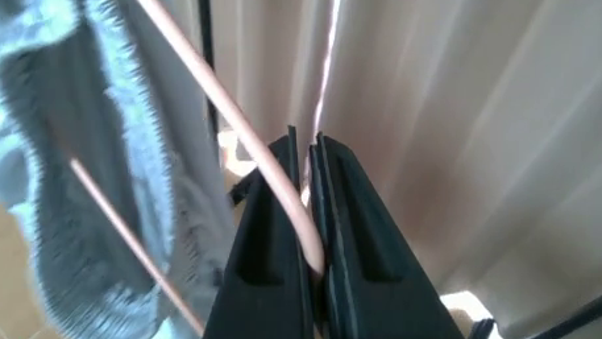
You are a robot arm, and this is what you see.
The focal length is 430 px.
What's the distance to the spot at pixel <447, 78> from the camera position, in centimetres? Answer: Roughly 71.8 cm from the viewpoint.
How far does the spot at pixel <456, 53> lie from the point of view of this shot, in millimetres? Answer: That's 674 mm.
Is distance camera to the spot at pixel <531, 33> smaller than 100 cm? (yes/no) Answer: Yes.
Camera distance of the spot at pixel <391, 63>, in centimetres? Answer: Looks like 75.1 cm.
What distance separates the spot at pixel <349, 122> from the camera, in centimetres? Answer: Depth: 92.3 cm.
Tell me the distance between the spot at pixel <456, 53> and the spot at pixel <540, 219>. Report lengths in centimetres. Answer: Approximately 38.1 cm.
